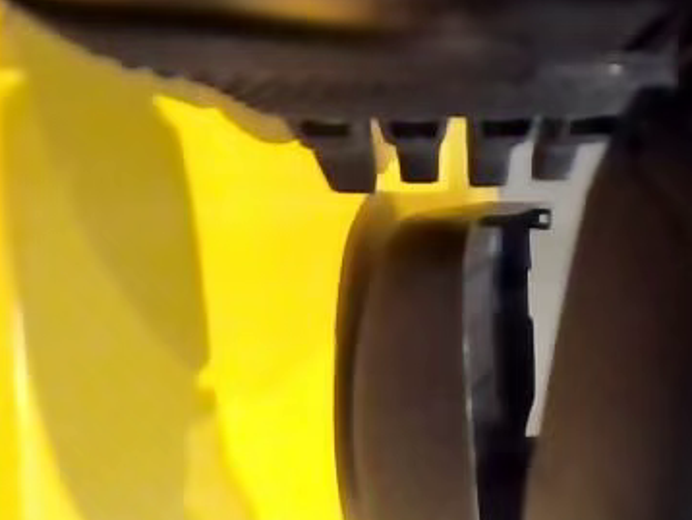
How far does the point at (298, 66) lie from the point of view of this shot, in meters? 0.062
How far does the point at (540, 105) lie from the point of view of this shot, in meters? 0.076
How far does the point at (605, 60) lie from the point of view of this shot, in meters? 0.056
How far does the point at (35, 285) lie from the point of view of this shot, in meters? 0.104
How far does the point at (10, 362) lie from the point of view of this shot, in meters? 0.101
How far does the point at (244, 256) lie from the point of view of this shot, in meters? 0.146
